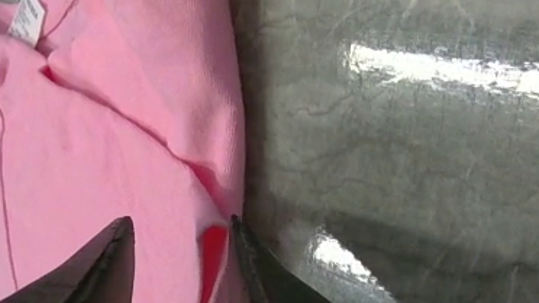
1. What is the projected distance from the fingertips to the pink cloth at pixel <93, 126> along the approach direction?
7.2 centimeters
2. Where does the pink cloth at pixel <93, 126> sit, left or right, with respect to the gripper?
left
